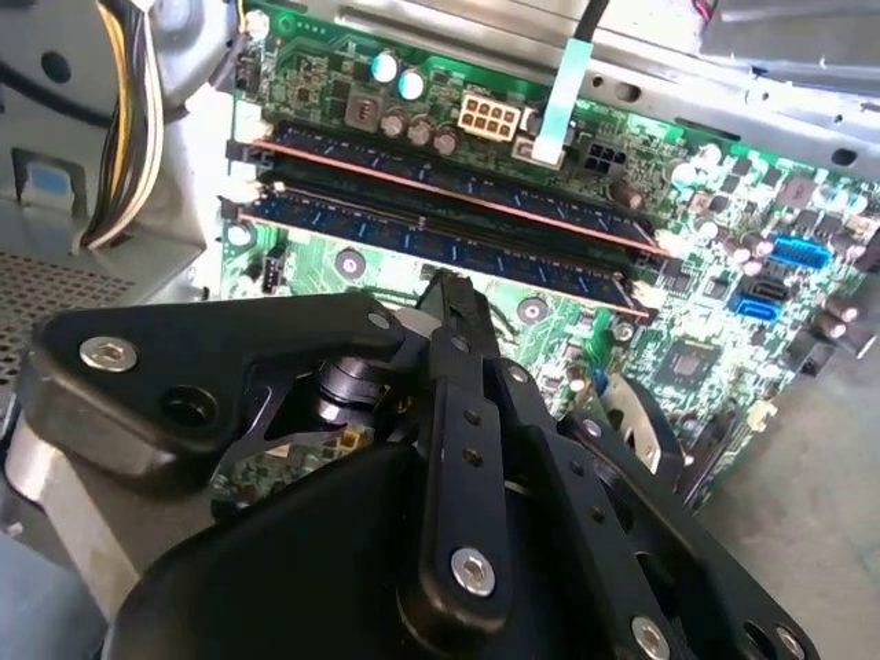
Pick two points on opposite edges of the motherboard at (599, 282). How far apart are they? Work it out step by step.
True span ≈ 23.4 cm
Edges: (251, 167), (828, 358)
Span in pixels = √((828 - 251)² + (358 - 167)²) = 608 px
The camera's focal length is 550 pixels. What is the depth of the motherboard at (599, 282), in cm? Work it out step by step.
Distance = focal length · true span / span in pixels = 550 · 23.4 / 608 = 21.2 cm
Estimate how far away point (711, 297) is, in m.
0.215
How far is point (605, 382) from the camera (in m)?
0.217
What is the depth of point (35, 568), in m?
0.148
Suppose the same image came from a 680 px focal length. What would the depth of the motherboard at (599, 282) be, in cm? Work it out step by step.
Distance = focal length · true span / span in pixels = 680 · 23.4 / 608 = 26.2 cm
